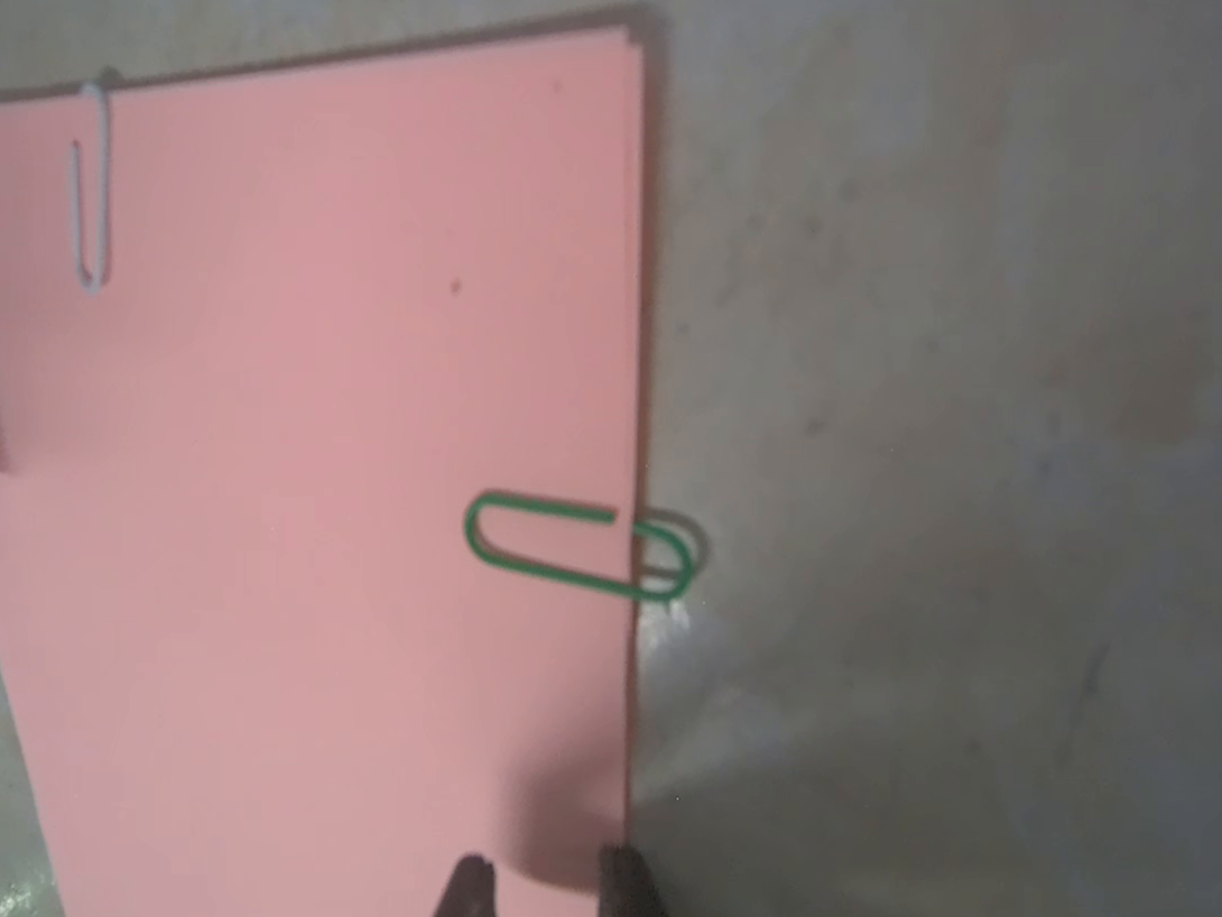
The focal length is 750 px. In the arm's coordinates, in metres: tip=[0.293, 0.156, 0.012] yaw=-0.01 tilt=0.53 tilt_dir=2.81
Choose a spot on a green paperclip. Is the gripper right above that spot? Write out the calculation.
Green paperclip: at (494, 498)
Where the gripper would land: (558, 871)
Offset right in the picture ≈ -0.007 m
Offset up in the picture ≈ 0.046 m
Picture right, in the arm's axes = (cos(yaw), sin(yaw)) = (cos(-0.01), sin(-0.01)) = (1.000, -0.010)
Picture up, in the arm's axes = (-sin(yaw), cos(yaw)) = (0.010, 1.000)
Move = offset right · picture right + offset up · picture up = -0.007 · (1.000, -0.010) + 0.046 · (0.010, 1.000) = (-0.007, 0.046) m
New position = tip + move = (0.293, 0.156) + (-0.007, 0.046) = (0.286, 0.202) m
Distance to move = √((-0.007)² + 0.046²) = 0.047 m
Lined up (within 0.02 m)? 0.047 ≥ 0.02, so no
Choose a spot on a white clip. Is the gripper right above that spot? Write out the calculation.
White clip: at (91, 92)
Where the gripper would land: (558, 871)
Offset right in the picture ≈ -0.070 m
Offset up in the picture ≈ 0.087 m
Picture right, in the arm's axes = (cos(yaw), sin(yaw)) = (cos(-0.01), sin(-0.01)) = (1.000, -0.010)
Picture up, in the arm's axes = (-sin(yaw), cos(yaw)) = (0.010, 1.000)
Move = offset right · picture right + offset up · picture up = -0.070 · (1.000, -0.010) + 0.087 · (0.010, 1.000) = (-0.069, 0.088) m
New position = tip + move = (0.293, 0.156) + (-0.069, 0.088) = (0.224, 0.244) m
Distance to move = √((-0.069)² + 0.088²) = 0.112 m
Lined up (within 0.02 m)? 0.112 ≥ 0.02, so no
